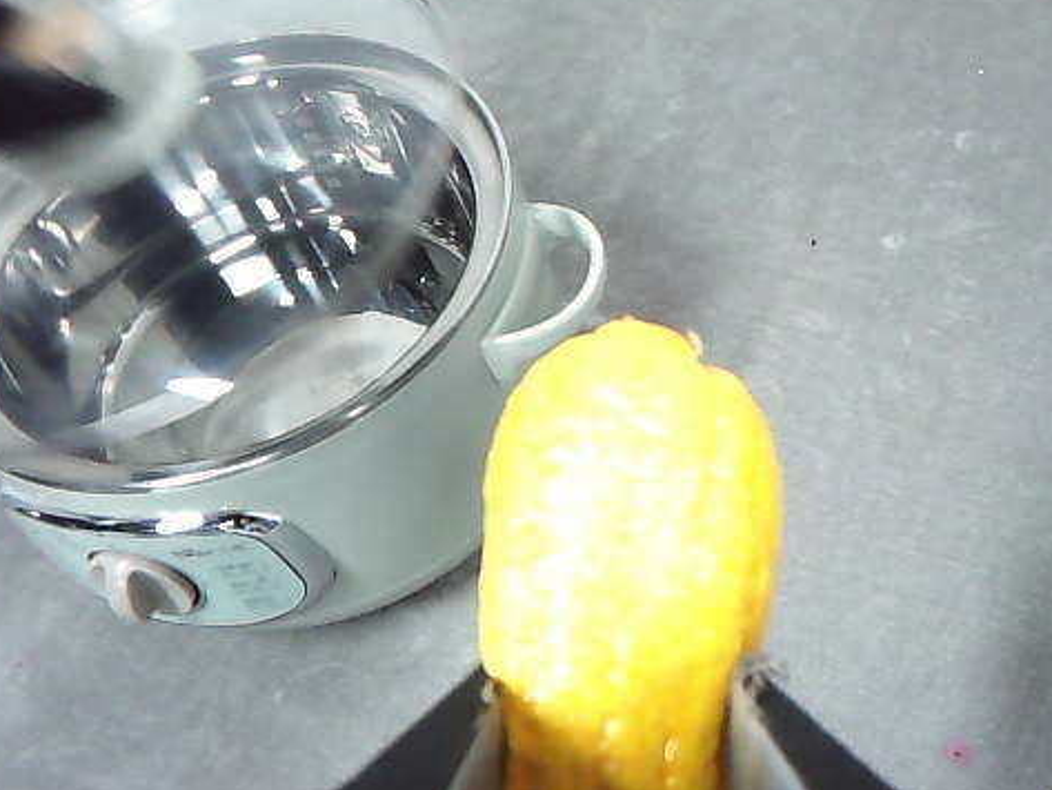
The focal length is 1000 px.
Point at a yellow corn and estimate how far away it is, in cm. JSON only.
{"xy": [623, 566], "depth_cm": 11.8}
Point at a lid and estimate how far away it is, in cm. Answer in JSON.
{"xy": [30, 234], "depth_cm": 41.5}
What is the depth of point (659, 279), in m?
0.523
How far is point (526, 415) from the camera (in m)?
0.126
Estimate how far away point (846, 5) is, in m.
0.613
